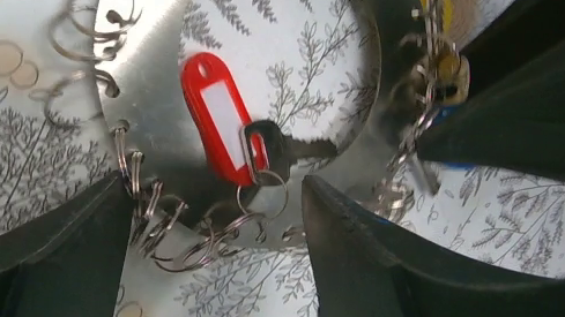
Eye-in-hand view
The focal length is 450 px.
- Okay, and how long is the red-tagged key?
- 5.0 cm
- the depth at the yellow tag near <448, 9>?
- 21.3 cm
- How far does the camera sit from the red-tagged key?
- 15.7 cm
